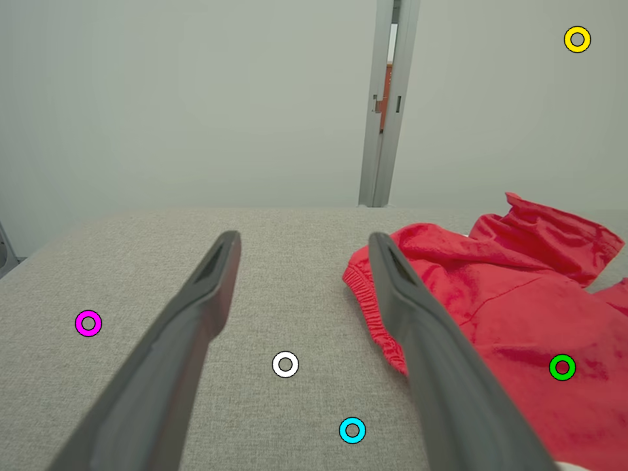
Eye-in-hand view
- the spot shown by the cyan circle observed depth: 0.207 metres
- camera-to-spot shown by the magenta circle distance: 0.270 metres
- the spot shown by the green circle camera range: 0.224 metres
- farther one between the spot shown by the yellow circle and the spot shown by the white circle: The spot shown by the yellow circle
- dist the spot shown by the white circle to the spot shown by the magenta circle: 0.181 metres
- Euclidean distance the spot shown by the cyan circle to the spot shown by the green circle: 0.149 metres
